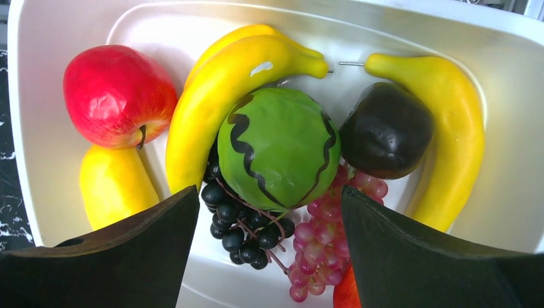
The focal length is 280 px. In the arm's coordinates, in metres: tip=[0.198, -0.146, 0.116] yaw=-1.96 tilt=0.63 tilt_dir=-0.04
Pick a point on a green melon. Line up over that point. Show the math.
Green melon: at (277, 147)
Going straight down, the gripper lands at: (274, 182)
Error right in the image: about 0.001 m
Error up in the image: about 0.020 m
Image right, in the arm's axes = (cos(yaw), sin(yaw)) = (cos(-1.96), sin(-1.96)) = (-0.379, -0.925)
Image up, in the arm's axes = (-sin(yaw), cos(yaw)) = (0.925, -0.379)
Move = error right * image right + error up * image up = 0.001 * (-0.379, -0.925) + 0.020 * (0.925, -0.379) = (0.018, -0.009) m
New position = tip + move = (0.198, -0.146) + (0.018, -0.009) = (0.216, -0.155) m
Length of the move = sqrt(0.018^2 + (-0.009)^2) = 0.02012 m
Lined up already (within 0.02 m)? 0.02012 >= 0.02, so no
